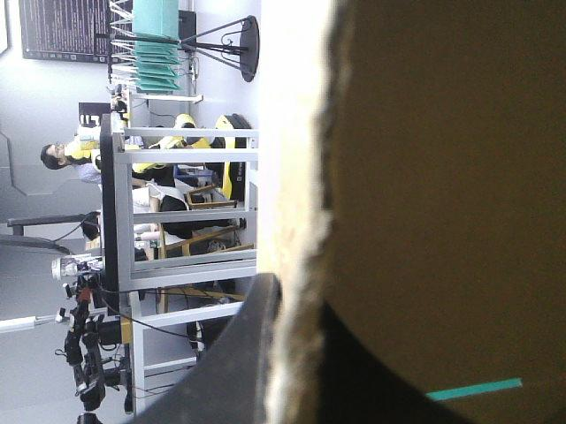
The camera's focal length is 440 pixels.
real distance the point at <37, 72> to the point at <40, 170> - 1.05 m.
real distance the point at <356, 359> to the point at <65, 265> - 1.84 m.
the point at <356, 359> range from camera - 0.08 m.
